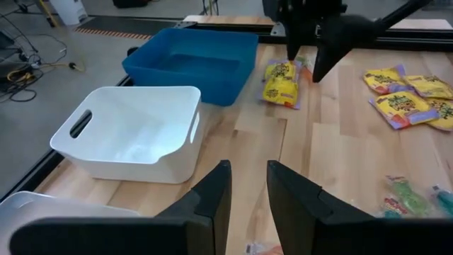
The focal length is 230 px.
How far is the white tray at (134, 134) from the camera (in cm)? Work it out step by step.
Real size ≈ 15.8 cm
Opposite edges: (125, 86), (125, 180)
Size in the image = 180 − 86 = 94 px
Distance from the camera = focal length × real size / size in the image = 230 × 15.8 / 94 = 38.7 cm
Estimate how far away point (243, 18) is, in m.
0.726
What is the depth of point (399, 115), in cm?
38.5
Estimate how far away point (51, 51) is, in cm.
281.4
